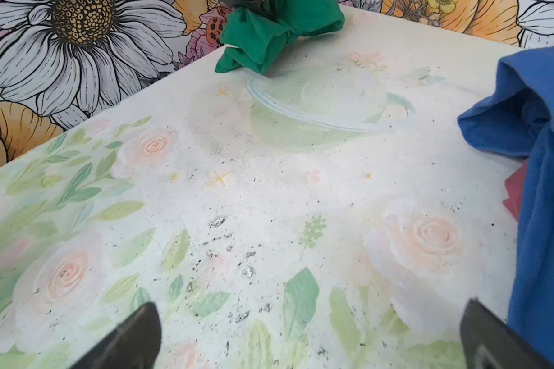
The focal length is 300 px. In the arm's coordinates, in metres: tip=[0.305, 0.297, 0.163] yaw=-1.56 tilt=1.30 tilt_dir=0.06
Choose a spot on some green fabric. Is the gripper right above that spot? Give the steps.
Green fabric: at (256, 36)
Spot straight below the gripper: below the picture
Error right in the picture ≈ -0.093 m
Error up in the picture ≈ 0.404 m
Picture right, in the arm's axes = (cos(yaw), sin(yaw)) = (cos(-1.56), sin(-1.56)) = (0.011, -1.000)
Picture up, in the arm's axes = (-sin(yaw), cos(yaw)) = (1.000, 0.011)
Move = error right · picture right + error up · picture up = -0.093 · (0.011, -1.000) + 0.404 · (1.000, 0.011) = (0.403, 0.097) m
Goal = tip + move = (0.305, 0.297) + (0.403, 0.097) = (0.708, 0.394) m
Length of the move = √(0.403² + 0.097²) = 0.415 m
Lined up (within 0.02 m)? 0.415 ≥ 0.02, so no
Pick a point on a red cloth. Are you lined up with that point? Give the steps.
Red cloth: at (515, 181)
Spot straight below the gripper: below the picture
Error right in the picture ≈ 0.159 m
Error up in the picture ≈ 0.134 m
Picture right, in the arm's axes = (cos(yaw), sin(yaw)) = (cos(-1.56), sin(-1.56)) = (0.011, -1.000)
Picture up, in the arm's axes = (-sin(yaw), cos(yaw)) = (1.000, 0.011)
Move = error right · picture right + error up · picture up = 0.159 · (0.011, -1.000) + 0.134 · (1.000, 0.011) = (0.136, -0.158) m
Goal = tip + move = (0.305, 0.297) + (0.136, -0.158) = (0.441, 0.139) m
Length of the move = √(0.136² + (-0.158)²) = 0.208 m
Lined up (within 0.02 m)? 0.208 ≥ 0.02, so no
